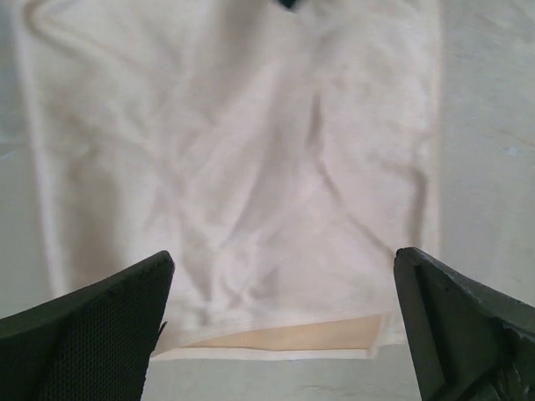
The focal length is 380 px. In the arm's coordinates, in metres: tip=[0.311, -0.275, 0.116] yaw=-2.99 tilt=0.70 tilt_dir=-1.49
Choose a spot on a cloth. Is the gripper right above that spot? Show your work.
Cloth: at (232, 114)
Where the gripper would land: (287, 211)
Offset right in the picture: about -0.034 m
Offset up in the picture: about 0.062 m
Picture right, in the arm's axes = (cos(yaw), sin(yaw)) = (cos(-2.99), sin(-2.99)) = (-0.989, -0.151)
Picture up, in the arm's axes = (-sin(yaw), cos(yaw)) = (0.151, -0.989)
Move = offset right * picture right + offset up * picture up = -0.034 * (-0.989, -0.151) + 0.062 * (0.151, -0.989) = (0.043, -0.056) m
New position = tip + move = (0.311, -0.275) + (0.043, -0.056) = (0.354, -0.331) m
Distance to move = sqrt(0.043^2 + (-0.056)^2) = 0.071 m
Lined up (within 0.02 m)? 0.071 >= 0.02, so no
